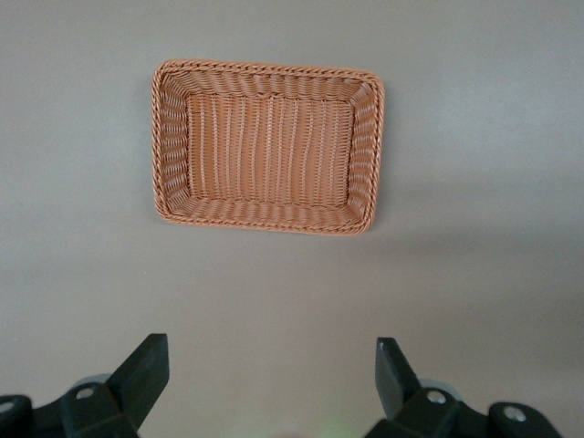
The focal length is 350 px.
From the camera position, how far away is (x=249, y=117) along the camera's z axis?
0.581 metres

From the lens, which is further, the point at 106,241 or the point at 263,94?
the point at 106,241

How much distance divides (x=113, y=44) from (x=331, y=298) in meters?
0.561

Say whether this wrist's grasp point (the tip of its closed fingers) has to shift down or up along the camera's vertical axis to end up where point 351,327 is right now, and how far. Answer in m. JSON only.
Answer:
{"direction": "down", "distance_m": 0.128}

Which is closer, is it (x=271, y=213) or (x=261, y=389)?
(x=271, y=213)

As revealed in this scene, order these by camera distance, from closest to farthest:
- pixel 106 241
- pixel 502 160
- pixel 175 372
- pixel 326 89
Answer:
pixel 326 89 < pixel 502 160 < pixel 106 241 < pixel 175 372

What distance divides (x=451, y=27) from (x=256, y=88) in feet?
1.048

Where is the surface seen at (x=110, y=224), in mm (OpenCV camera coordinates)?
(-325, 2, 621)

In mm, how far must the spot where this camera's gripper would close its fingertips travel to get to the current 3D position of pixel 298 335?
509

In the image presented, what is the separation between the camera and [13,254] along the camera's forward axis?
635mm

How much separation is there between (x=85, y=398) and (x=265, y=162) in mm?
516

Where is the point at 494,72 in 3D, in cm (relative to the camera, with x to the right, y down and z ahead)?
(31.8, -24.0, 56.0)

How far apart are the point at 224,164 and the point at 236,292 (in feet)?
0.749

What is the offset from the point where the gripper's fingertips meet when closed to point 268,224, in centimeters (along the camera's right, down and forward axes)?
(-3.1, -5.9, 39.4)

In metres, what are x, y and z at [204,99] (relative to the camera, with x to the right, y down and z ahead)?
(-0.147, -0.202, 0.577)

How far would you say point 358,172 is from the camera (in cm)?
57.2

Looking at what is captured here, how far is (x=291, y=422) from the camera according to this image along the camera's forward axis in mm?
685

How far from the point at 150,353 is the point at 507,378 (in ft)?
2.410

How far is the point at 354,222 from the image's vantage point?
0.559 meters

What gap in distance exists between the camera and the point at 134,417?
12.4cm

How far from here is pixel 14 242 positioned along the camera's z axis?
63.1 centimetres

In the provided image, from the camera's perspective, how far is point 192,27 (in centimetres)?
55.8

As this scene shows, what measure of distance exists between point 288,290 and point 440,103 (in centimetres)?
40.6

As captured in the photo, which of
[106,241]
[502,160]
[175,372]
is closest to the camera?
[502,160]

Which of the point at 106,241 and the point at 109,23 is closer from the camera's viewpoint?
the point at 109,23

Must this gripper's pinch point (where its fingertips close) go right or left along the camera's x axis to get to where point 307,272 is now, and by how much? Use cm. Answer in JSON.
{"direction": "right", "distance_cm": 3.4}

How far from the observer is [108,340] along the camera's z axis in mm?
664
